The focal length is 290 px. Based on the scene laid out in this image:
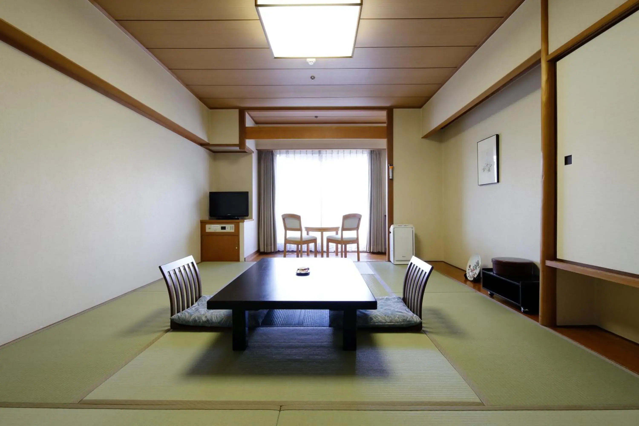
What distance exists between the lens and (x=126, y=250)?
322 centimetres

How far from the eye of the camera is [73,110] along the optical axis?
254cm

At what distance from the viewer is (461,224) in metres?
4.46

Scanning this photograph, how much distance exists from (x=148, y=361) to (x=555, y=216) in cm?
301

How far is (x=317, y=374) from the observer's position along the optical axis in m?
1.61

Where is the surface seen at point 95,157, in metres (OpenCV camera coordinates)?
(-2.13, -0.53, 2.78)

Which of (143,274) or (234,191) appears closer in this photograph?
(143,274)

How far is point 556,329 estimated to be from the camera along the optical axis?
2.23m

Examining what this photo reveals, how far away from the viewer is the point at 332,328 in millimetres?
2229

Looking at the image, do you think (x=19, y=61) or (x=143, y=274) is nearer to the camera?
(x=19, y=61)

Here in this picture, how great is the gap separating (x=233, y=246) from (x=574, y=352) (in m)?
4.60

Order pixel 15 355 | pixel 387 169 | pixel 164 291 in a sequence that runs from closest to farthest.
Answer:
pixel 15 355 < pixel 164 291 < pixel 387 169

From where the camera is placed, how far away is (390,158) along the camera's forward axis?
16.9 feet

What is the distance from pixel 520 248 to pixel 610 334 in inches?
41.8

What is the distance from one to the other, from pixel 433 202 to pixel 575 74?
3228mm

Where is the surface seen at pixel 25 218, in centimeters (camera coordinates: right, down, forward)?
(-214, 4, 213)

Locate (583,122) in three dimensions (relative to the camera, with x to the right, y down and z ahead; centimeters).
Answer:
(180, -62, 199)

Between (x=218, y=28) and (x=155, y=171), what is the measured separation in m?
1.95

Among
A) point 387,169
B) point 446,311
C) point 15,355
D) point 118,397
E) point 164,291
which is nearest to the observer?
point 118,397

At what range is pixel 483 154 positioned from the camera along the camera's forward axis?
12.5 feet

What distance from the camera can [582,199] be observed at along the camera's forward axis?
2.01m

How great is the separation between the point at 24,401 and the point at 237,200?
14.3 feet

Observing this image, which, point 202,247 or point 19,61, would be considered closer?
point 19,61
